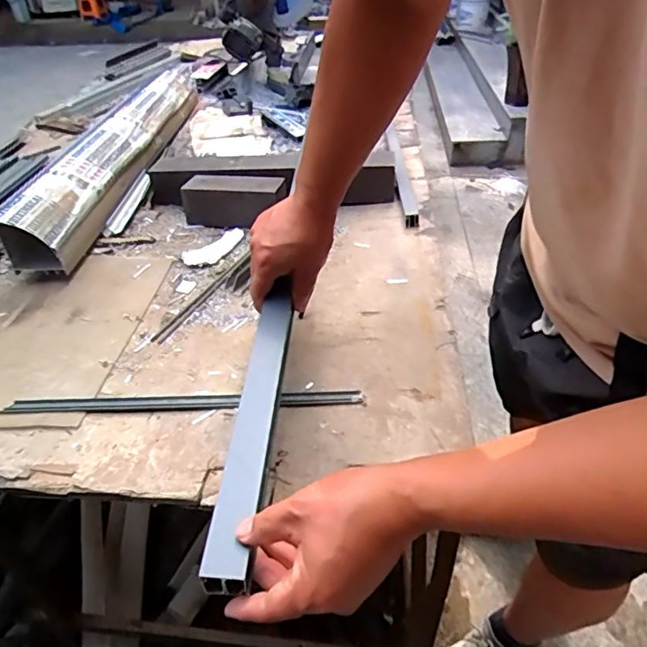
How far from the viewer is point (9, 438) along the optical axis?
606 millimetres

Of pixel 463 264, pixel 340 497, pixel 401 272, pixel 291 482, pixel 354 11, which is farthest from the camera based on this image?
pixel 463 264

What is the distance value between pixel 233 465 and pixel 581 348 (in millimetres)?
379

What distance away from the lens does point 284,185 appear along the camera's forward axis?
1024mm

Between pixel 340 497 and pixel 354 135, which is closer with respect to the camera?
pixel 340 497

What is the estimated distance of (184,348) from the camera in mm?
738

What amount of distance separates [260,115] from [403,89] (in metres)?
1.140

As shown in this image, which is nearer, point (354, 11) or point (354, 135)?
point (354, 11)

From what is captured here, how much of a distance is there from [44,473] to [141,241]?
547 mm

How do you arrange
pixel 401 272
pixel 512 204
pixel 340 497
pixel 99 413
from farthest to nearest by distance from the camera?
pixel 512 204
pixel 401 272
pixel 99 413
pixel 340 497

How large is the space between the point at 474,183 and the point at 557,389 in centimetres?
240.8

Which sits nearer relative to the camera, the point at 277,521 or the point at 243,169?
the point at 277,521

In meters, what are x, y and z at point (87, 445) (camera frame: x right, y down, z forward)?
(-0.272, 0.141, 0.592)

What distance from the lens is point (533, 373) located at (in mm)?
603

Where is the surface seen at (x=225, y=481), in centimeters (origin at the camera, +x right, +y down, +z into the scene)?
(-8.6, 13.8, 45.4)

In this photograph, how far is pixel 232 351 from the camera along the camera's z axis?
730 mm

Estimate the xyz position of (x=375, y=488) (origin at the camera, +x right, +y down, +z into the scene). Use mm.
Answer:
(36, 116, 369)

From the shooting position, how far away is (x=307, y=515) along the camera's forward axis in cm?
37.8

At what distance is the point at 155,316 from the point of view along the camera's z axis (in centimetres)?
80.2

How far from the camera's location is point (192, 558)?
3.985ft

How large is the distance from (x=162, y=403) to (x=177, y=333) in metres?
0.149

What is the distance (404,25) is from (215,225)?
63.3 cm

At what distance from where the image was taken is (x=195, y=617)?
111.0 cm
